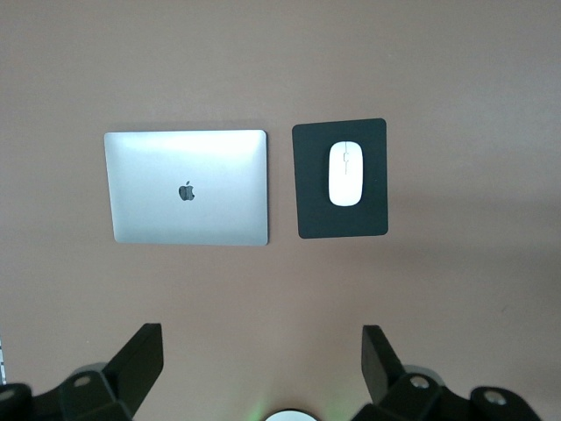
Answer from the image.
depth from camera for the surface at (446, 283)
No need to be exact. Answer: Approximately 64 centimetres
I'm wondering how far the surface at (443, 380) is from the surface at (21, 187). No need to be exact. Answer: Approximately 93 centimetres
At what distance from the camera does the surface at (58, 21) appear? No need to be exact. Answer: Approximately 61 centimetres
